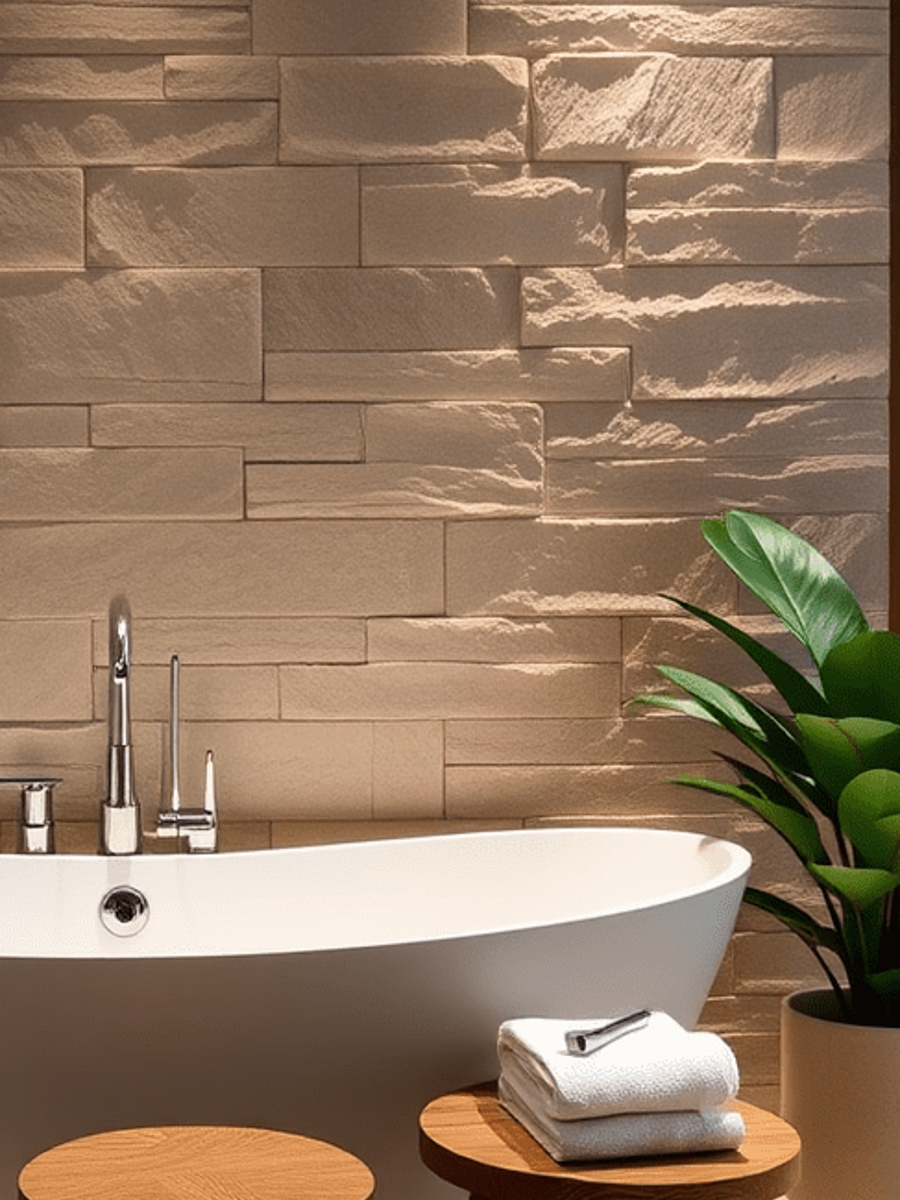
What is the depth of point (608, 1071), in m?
2.27
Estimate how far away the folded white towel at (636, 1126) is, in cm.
226.6
